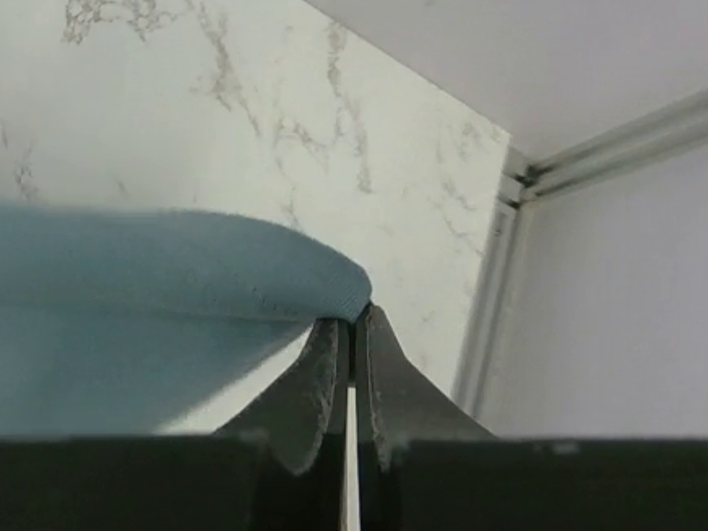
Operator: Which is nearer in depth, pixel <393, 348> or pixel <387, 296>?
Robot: pixel <393, 348>
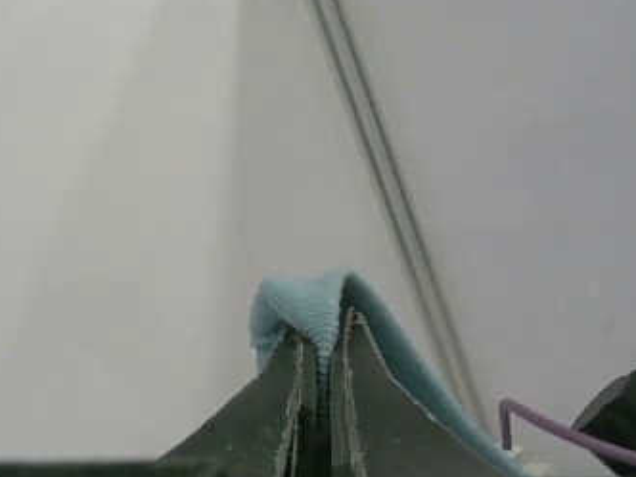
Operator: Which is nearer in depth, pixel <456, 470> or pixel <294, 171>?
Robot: pixel <456, 470>
